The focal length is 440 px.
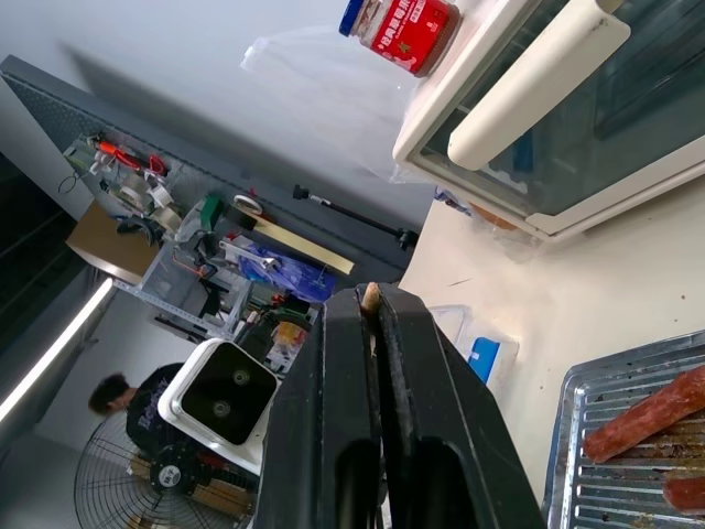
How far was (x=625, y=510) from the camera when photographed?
23.4 centimetres

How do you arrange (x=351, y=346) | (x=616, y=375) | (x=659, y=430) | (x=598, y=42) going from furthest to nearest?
(x=616, y=375)
(x=659, y=430)
(x=598, y=42)
(x=351, y=346)

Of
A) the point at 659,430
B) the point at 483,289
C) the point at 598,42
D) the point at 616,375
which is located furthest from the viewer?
the point at 483,289

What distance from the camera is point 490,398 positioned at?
0.07m

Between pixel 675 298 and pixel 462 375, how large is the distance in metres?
0.28

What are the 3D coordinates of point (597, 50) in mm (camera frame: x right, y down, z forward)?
(113, -96, 191)

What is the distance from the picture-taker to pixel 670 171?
0.928 feet

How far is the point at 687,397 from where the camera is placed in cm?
22.1

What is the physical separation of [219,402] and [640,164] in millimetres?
307

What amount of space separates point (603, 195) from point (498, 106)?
0.14m

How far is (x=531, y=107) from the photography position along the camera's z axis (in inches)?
9.17

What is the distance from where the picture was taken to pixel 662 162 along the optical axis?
0.28 metres

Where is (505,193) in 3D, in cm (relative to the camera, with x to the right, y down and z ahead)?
(13.7, -6.2, 37.3)

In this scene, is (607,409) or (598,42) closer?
(598,42)

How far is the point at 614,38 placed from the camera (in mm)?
184

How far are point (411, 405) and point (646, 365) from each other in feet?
0.90

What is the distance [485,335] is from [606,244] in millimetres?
164

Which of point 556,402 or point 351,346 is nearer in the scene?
point 351,346

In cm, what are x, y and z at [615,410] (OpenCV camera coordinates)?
(17.1, 9.2, 27.2)

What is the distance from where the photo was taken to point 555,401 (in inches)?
13.14

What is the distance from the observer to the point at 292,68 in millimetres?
499

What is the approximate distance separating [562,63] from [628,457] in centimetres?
22.1

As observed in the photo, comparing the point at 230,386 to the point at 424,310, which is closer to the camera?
the point at 424,310
